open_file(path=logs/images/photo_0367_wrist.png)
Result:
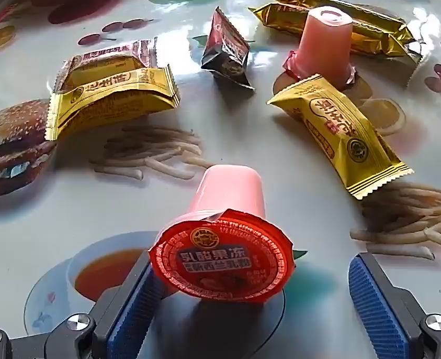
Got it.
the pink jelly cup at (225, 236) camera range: 0.09 metres
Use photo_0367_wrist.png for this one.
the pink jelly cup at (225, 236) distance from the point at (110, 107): 0.11 metres
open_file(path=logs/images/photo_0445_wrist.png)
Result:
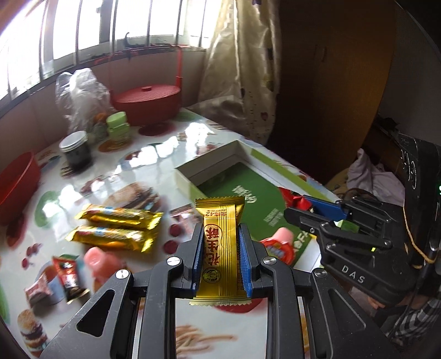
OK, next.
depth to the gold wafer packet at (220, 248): 0.10 metres
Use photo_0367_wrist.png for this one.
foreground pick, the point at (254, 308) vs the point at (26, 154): The point at (254, 308)
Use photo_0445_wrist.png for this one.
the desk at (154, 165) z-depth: 0.30 metres
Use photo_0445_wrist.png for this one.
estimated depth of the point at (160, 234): 0.21 metres
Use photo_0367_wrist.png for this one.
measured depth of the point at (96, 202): 0.15 metres
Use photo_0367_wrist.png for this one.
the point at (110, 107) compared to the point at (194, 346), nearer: The point at (194, 346)
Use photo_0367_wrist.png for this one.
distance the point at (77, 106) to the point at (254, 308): 0.14 metres
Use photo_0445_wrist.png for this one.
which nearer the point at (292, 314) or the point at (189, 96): The point at (292, 314)
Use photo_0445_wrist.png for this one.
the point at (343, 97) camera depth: 0.62 metres
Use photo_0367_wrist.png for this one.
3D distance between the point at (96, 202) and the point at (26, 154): 0.07 metres
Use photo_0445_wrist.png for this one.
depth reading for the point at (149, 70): 0.50 metres
